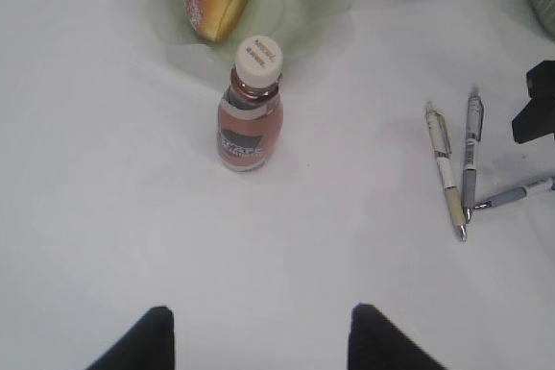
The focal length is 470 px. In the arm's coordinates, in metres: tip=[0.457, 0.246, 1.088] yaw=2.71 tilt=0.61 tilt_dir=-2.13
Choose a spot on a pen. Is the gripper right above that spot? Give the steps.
Pen: at (437, 125)
Going straight down, the gripper lands at: (226, 332)
Error right in the picture ≈ 0.216 m
Error up in the picture ≈ 0.213 m
Picture right, in the arm's axes = (cos(yaw), sin(yaw)) = (cos(2.71), sin(2.71)) = (-0.908, 0.418)
Picture up, in the arm's axes = (-sin(yaw), cos(yaw)) = (-0.418, -0.908)
Move = error right × picture right + error up × picture up = 0.216 × (-0.908, 0.418) + 0.213 × (-0.418, -0.908) = (-0.285, -0.103) m
Target = tip + move = (0.457, 0.246) + (-0.285, -0.103) = (0.172, 0.143) m
Distance to move = √((-0.285)² + (-0.103)²) = 0.303 m
Lined up (within 0.02 m)? 0.303 ≥ 0.02, so no
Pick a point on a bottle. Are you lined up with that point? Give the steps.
Bottle: at (251, 103)
Going straight down, the gripper lands at: (226, 332)
Error right in the picture ≈ 0.011 m
Error up in the picture ≈ 0.166 m
Picture right, in the arm's axes = (cos(yaw), sin(yaw)) = (cos(2.71), sin(2.71)) = (-0.908, 0.418)
Picture up, in the arm's axes = (-sin(yaw), cos(yaw)) = (-0.418, -0.908)
Move = error right × picture right + error up × picture up = 0.011 × (-0.908, 0.418) + 0.166 × (-0.418, -0.908) = (-0.079, -0.146) m
Target = tip + move = (0.457, 0.246) + (-0.079, -0.146) = (0.378, 0.100) m
Distance to move = √((-0.079)² + (-0.146)²) = 0.166 m
Lined up (within 0.02 m)? 0.166 ≥ 0.02, so no
